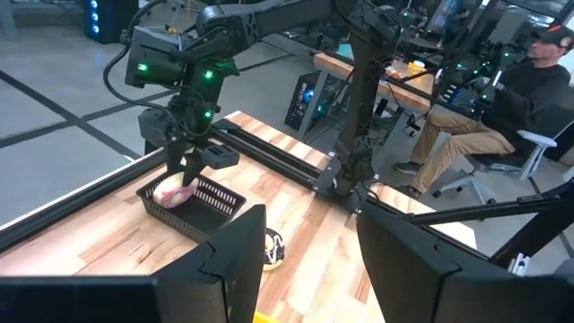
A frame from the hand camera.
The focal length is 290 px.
Operator: I'd like the distance from the camera to the donut at pixel (x=173, y=191). (in metres) Answer in JSON.
Robot: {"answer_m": 0.49}
Operator: If you measured straight from the seated person at pixel (x=529, y=81) to the spot at pixel (x=542, y=173) with a ruler, what would you get (metres)? Answer in JSON.
Robot: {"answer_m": 2.39}
Operator: Give the depth of the seated person at pixel (x=529, y=81) relative to the camera. (in metres) Answer in JSON.
Robot: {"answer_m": 1.92}
Operator: Is the spot at pixel (x=137, y=132) or is the spot at pixel (x=317, y=248) the farther one from the camera? Answer in JSON.
Robot: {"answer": "spot at pixel (x=137, y=132)"}
Operator: Can you tell how far the spot at pixel (x=217, y=93) is from the camera (metres)? Answer in JSON.
Robot: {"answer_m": 0.44}
Operator: In this image, is the spot at pixel (x=468, y=88) over 0.9 meters away from the camera? Answer in JSON.
Robot: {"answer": true}
Operator: I want to know how far the spot at pixel (x=490, y=110) is from the camera. (in metres) Answer in JSON.
Robot: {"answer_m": 2.01}
